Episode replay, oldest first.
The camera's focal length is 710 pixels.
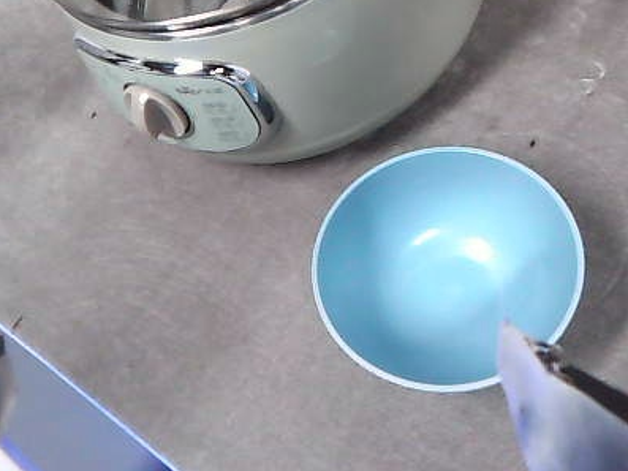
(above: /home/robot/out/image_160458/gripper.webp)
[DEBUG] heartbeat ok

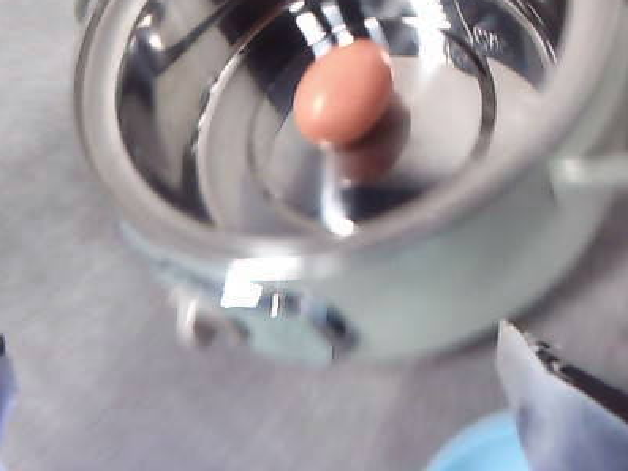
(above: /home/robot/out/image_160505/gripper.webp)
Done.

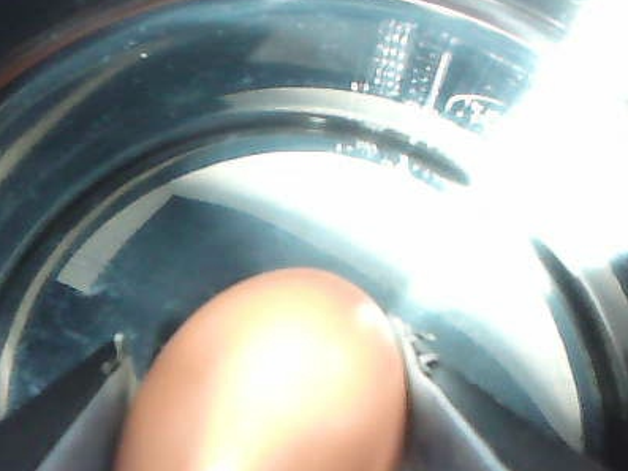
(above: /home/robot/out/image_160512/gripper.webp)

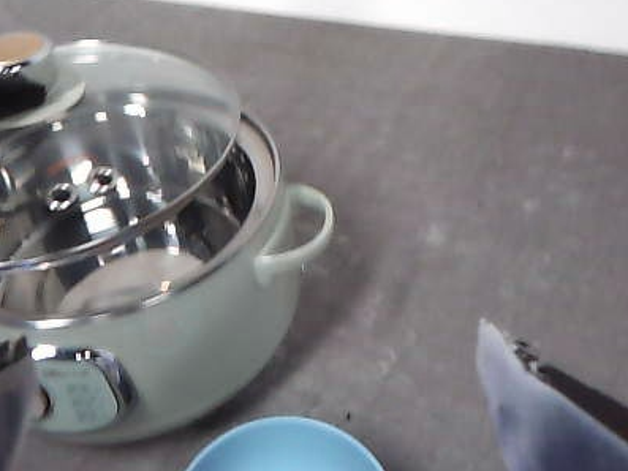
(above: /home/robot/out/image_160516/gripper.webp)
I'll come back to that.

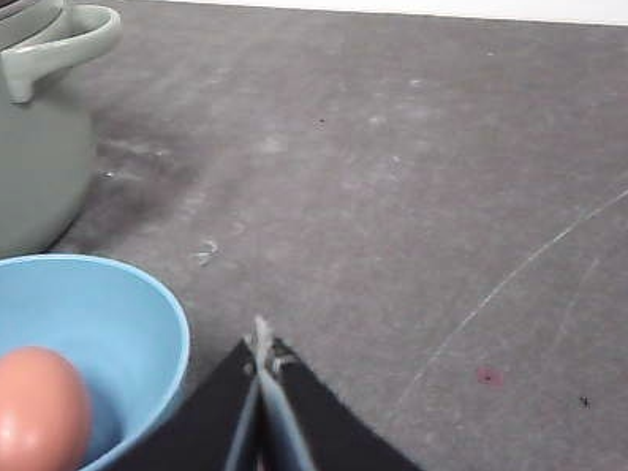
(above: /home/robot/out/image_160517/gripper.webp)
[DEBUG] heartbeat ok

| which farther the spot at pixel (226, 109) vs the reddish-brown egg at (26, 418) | spot at pixel (226, 109) |
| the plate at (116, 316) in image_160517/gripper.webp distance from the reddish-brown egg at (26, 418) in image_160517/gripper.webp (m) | 0.057 |
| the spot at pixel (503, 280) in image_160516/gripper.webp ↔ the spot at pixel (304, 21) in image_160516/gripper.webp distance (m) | 0.469 |
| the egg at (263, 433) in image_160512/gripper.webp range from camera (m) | 0.095 |
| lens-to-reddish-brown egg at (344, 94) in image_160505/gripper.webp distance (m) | 0.340 |
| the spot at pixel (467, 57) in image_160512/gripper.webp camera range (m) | 0.141 |
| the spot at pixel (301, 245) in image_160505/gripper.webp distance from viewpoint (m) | 0.258 |
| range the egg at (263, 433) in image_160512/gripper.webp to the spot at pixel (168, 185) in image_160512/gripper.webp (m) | 0.079 |
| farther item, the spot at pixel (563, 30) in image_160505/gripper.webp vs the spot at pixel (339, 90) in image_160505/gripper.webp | spot at pixel (339, 90) in image_160505/gripper.webp |
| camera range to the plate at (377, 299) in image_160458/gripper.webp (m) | 0.372 |
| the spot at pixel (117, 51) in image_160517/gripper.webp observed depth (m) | 0.659 |
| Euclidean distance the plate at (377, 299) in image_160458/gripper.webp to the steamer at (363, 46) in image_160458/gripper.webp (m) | 0.128 |
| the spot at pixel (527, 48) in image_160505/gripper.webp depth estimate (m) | 0.349 |
